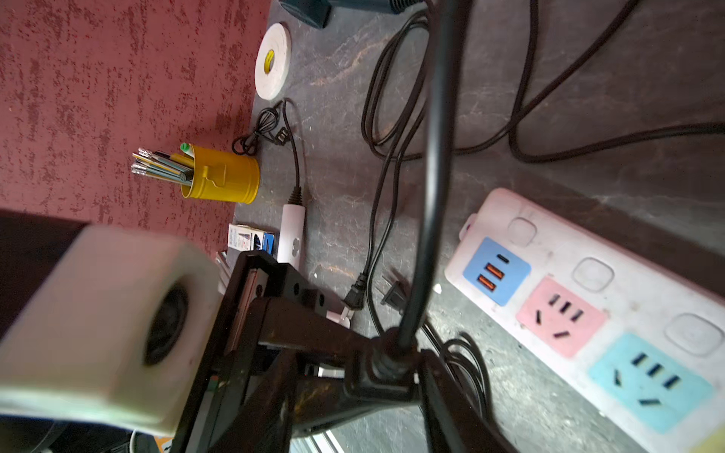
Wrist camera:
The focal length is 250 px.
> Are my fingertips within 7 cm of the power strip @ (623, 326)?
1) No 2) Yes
1
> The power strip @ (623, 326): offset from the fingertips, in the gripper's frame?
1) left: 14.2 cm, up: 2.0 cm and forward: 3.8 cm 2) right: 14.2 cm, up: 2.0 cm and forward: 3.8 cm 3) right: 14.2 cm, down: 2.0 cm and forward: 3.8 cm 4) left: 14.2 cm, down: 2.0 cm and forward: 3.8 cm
3
